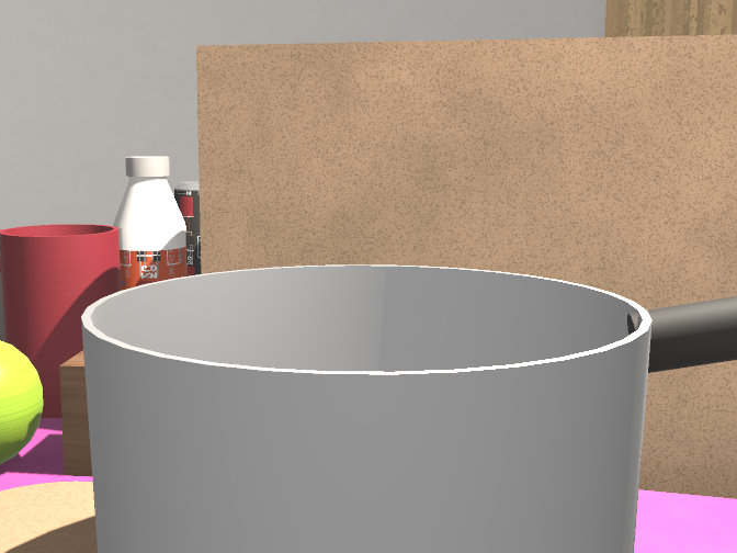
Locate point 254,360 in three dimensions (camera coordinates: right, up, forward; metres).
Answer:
(-0.052, -0.038, 0.443)

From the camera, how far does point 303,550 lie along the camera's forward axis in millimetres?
269

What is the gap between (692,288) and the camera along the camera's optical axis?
46.9 cm

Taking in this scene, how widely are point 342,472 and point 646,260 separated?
0.848 feet

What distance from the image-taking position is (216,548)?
0.909 ft

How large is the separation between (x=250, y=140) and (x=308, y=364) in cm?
13.1

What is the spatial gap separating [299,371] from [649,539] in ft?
0.785

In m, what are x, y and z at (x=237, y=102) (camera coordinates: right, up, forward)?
(-0.069, 0.091, 0.511)

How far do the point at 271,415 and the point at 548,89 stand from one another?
0.880ft

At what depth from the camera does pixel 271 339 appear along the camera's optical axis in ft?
1.464

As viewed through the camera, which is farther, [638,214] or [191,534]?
[638,214]

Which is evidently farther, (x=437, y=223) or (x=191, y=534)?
(x=437, y=223)

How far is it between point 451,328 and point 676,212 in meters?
0.122

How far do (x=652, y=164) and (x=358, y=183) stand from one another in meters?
0.144

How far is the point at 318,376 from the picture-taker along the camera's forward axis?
0.259 metres

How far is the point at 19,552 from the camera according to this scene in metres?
0.404

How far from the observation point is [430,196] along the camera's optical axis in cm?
49.3

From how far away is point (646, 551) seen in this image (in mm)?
419

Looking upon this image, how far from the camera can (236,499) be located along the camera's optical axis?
0.892ft

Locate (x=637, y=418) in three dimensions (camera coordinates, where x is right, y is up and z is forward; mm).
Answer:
(86, -46, 316)
